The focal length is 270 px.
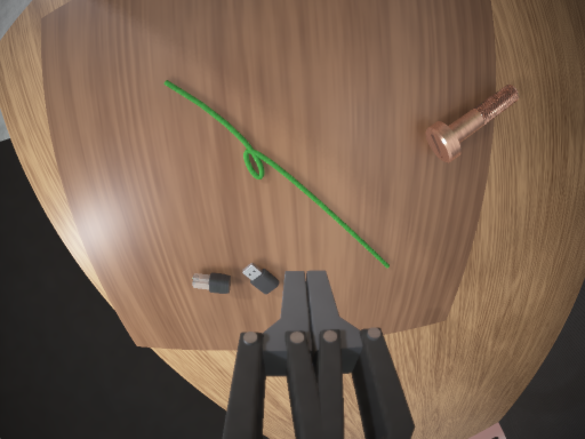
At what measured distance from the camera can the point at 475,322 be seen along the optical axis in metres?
0.30

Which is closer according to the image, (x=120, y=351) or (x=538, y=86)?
(x=538, y=86)

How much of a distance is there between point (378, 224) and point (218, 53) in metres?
0.18

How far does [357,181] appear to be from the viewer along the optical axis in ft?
0.65

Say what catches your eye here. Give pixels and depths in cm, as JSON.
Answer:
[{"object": "bolt", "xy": [467, 124], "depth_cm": 15.9}, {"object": "plug", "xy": [261, 278], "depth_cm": 21.9}]

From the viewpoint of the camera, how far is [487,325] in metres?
0.30

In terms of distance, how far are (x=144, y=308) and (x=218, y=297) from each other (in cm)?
8.9

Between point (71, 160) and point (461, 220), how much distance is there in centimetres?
35.6

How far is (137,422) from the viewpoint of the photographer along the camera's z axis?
0.40 metres

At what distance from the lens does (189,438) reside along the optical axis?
515 mm

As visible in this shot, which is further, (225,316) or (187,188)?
(225,316)

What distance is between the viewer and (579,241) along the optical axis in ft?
0.85

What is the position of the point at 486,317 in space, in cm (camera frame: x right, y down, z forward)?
(27.6, 13.9, 29.4)

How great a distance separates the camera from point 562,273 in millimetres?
285

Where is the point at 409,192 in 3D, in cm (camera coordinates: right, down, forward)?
(9.6, -2.2, 20.4)

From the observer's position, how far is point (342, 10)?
5.59 inches

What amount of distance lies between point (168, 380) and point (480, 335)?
0.72 meters

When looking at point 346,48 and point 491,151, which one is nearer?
point 346,48
